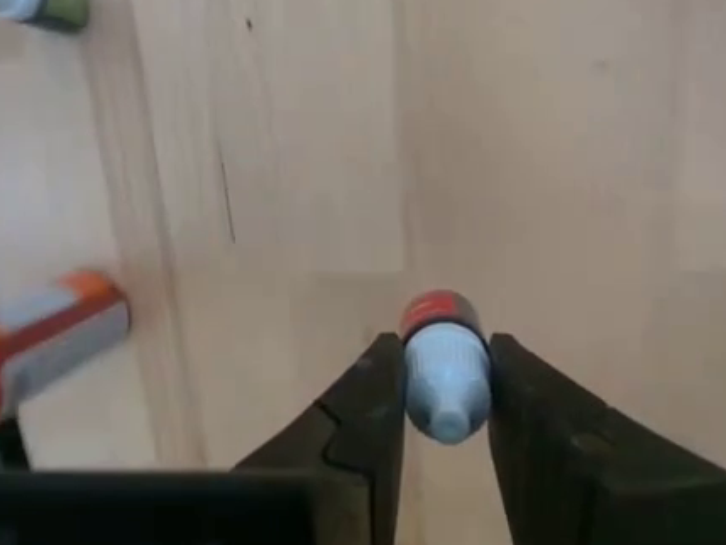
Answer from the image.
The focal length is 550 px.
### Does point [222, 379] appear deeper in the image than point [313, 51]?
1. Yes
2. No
1

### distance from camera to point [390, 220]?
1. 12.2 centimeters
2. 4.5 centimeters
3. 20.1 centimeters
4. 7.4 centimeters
3

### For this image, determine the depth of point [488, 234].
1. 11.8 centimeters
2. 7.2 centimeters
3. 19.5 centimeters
3

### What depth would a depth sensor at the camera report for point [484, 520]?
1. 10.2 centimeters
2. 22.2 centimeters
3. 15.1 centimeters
2

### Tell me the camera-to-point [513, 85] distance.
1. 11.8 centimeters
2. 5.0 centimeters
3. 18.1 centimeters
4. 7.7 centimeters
3

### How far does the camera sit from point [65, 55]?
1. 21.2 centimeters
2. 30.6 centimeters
1

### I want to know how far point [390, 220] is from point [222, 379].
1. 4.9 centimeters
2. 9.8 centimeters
2

